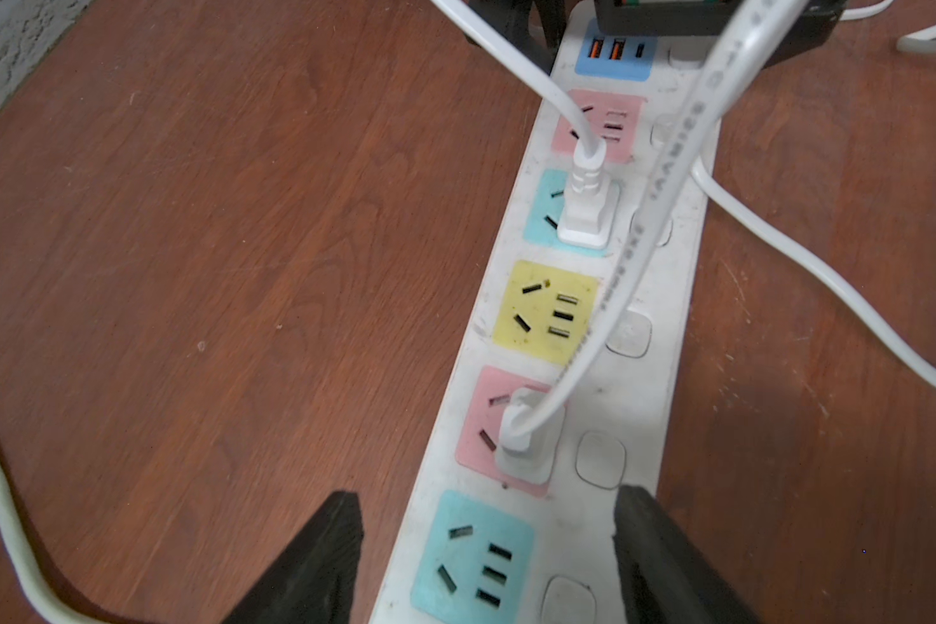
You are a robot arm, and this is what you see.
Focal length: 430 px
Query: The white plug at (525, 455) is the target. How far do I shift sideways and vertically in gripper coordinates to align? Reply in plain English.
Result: The sideways and vertical offset from the gripper's axis to the white plug at (525, 455) is 0.4 in to the right and 1.3 in down.
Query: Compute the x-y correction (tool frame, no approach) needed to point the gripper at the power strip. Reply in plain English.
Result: Adjust 0.0 in to the right and 2.3 in down.
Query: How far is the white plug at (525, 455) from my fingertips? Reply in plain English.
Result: The white plug at (525, 455) is 2.3 in away.
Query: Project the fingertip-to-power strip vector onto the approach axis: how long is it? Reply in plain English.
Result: Estimated 0.9 in.
